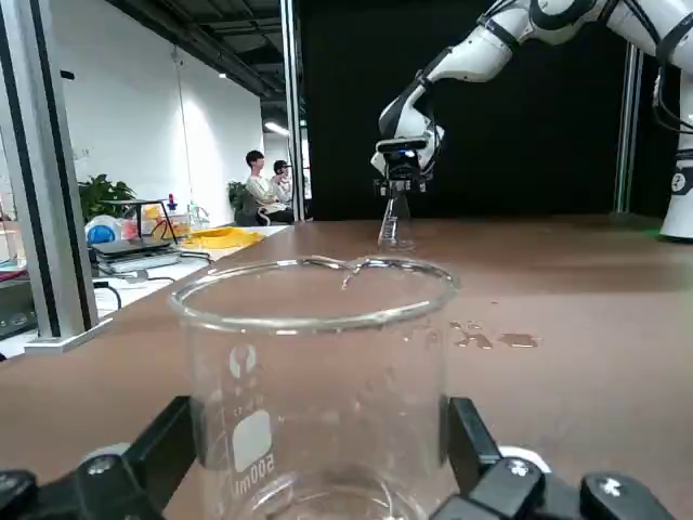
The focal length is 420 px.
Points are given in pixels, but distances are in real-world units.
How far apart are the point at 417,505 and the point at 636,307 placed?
42.3 cm

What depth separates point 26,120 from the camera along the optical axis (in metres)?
0.371

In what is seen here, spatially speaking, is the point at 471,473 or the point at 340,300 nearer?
the point at 471,473

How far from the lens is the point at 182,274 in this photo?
75.8cm

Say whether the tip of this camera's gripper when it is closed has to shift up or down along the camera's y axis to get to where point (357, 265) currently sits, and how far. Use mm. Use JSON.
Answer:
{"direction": "up", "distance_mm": 51}

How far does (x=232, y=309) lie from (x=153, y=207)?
108.2 cm

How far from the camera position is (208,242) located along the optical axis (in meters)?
1.101

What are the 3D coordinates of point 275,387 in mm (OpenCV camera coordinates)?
(-22, 37, 129)

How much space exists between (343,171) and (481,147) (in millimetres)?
493

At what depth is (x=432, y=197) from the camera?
152.5 centimetres

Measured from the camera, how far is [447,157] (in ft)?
4.888

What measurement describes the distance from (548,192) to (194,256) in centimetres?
121.2

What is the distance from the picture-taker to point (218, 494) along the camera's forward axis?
0.137 meters

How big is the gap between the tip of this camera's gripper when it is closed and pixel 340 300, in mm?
57

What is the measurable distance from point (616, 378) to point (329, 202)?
1.326 m

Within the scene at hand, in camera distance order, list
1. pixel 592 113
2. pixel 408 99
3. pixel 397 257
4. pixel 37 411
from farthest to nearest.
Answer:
pixel 592 113
pixel 408 99
pixel 397 257
pixel 37 411

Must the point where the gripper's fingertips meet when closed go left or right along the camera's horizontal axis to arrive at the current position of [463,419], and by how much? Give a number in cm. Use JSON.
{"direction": "right", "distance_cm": 4.1}

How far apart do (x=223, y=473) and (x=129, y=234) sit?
44.77 inches

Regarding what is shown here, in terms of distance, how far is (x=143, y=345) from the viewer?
417 millimetres

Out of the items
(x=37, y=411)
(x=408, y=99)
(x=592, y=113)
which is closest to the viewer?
(x=37, y=411)

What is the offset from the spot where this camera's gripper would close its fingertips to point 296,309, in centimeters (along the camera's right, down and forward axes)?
(-1.7, -3.0, 4.5)

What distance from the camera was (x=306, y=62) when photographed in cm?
146.1

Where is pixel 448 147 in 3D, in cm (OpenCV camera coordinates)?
(35.5, -41.7, 148.2)

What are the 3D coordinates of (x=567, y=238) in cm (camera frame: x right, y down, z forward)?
(49.0, -6.1, 93.3)

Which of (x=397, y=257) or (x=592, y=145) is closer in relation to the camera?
(x=397, y=257)

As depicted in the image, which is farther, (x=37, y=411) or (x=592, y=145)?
(x=592, y=145)

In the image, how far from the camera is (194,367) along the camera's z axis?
134 millimetres
